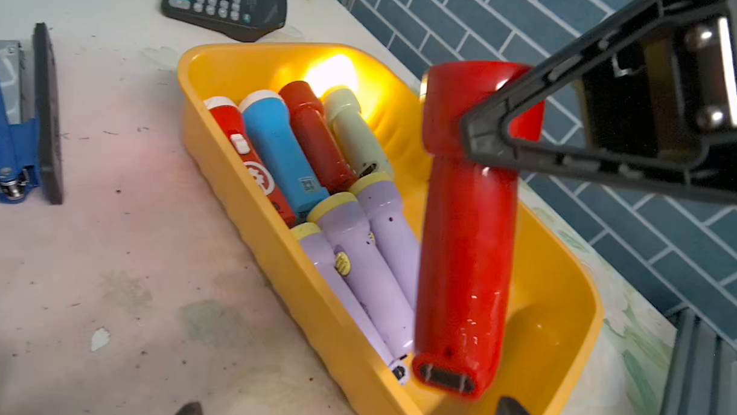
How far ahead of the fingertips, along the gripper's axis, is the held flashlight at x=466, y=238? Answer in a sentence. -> The approach-axis offset between the TCP and the held flashlight at x=466, y=238 is 60 millimetres.
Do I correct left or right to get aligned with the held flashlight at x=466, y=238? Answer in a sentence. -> Compared with the jaws, the held flashlight at x=466, y=238 is off to the right.
